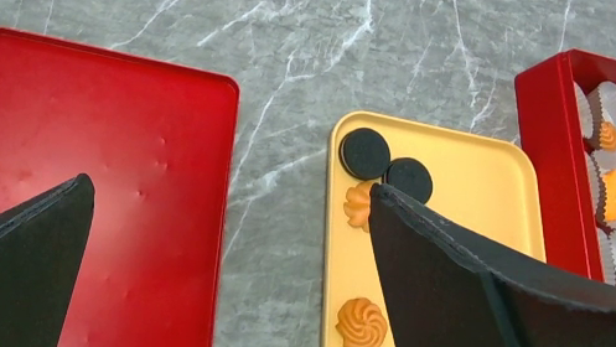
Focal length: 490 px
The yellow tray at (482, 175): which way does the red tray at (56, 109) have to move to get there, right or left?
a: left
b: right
b
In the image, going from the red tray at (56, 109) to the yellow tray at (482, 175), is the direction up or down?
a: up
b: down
b
